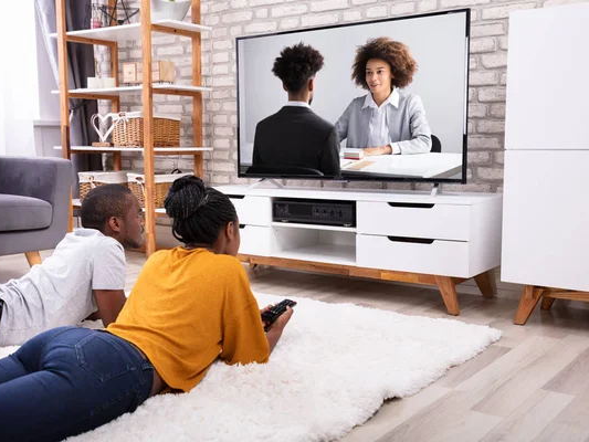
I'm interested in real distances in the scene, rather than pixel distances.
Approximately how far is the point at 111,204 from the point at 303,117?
5.16ft

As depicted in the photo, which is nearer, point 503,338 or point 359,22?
point 503,338

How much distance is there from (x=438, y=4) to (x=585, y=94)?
1.08 meters

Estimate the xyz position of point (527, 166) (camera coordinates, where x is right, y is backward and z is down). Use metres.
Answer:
(0.89, -2.59, -0.21)

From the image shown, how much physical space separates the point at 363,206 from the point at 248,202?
671 mm

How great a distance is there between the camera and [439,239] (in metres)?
2.85

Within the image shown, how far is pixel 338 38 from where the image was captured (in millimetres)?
3293

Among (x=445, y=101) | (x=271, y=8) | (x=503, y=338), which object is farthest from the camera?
(x=271, y=8)

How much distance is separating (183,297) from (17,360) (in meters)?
0.40

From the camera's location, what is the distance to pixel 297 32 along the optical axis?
343 cm

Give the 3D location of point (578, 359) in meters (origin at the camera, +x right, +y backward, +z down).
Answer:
(0.93, -2.23, 0.45)

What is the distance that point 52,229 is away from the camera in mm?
3475

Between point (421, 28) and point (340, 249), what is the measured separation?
1.14 m

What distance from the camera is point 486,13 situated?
312 cm

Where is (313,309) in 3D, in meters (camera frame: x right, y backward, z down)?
(0.08, -2.78, 0.36)

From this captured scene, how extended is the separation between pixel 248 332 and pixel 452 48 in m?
1.74

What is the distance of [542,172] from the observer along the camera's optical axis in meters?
2.56

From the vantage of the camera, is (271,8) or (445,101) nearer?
(445,101)

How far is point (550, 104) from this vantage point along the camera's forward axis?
8.28 feet

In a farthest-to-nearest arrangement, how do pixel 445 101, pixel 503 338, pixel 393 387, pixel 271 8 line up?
pixel 271 8, pixel 445 101, pixel 503 338, pixel 393 387

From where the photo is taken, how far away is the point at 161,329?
1.58 metres

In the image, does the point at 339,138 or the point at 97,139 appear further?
the point at 97,139

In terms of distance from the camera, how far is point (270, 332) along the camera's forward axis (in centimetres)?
201
